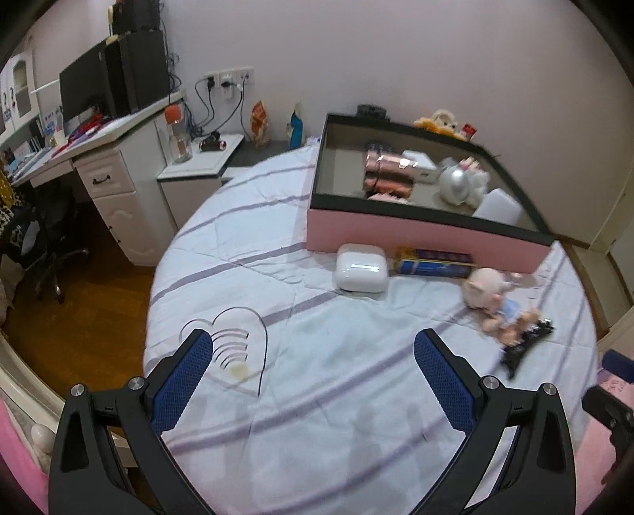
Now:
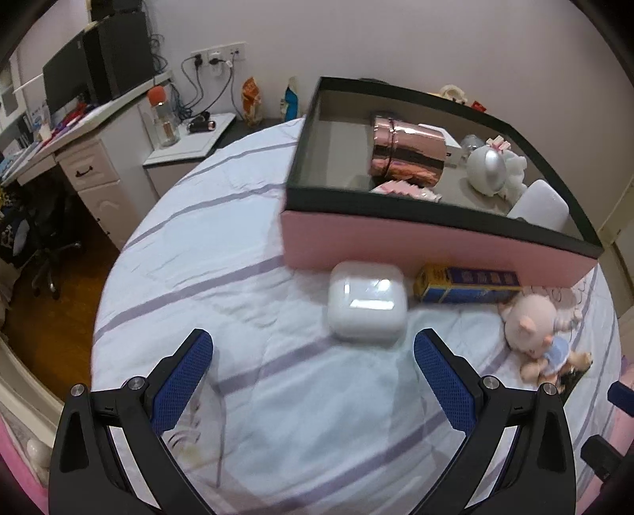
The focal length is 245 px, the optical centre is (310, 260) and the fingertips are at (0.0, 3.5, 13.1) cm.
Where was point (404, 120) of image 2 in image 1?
[392, 148]
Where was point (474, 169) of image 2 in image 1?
[443, 185]
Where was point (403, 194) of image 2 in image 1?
[386, 202]
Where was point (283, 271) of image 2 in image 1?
[305, 251]
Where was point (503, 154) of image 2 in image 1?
[468, 172]
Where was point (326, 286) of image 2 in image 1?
[334, 259]
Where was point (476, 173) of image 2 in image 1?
[445, 188]
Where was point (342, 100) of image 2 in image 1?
[344, 132]
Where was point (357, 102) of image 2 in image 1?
[355, 134]
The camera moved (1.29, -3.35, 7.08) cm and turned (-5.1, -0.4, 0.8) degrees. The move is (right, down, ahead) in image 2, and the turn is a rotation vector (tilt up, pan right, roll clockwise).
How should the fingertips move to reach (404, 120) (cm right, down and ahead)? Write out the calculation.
In image 1: (392, 148)
Lens distortion: too large to triangulate
Depth ≈ 24.8 cm
Right of the camera ≈ 11.5 cm
Down from the camera ≈ -17.2 cm
From the fingertips = (right, down, depth) − fingertips = (11.5, -17.2, 24.8) − (0.0, 3.5, 13.1) = (11.5, -20.7, 11.7) cm
If I closed now, would that point be between the fingertips? no
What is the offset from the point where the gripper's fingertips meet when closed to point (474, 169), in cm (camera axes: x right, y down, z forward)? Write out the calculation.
In image 1: (443, 185)
Lens distortion: too large to triangulate
Depth ≈ 17.9 cm
Right of the camera ≈ 15.2 cm
Down from the camera ≈ -8.5 cm
From the fingertips = (right, down, depth) − fingertips = (15.2, -8.5, 17.9) − (0.0, 3.5, 13.1) = (15.2, -12.0, 4.8) cm
If I closed now, would that point be between the fingertips? no
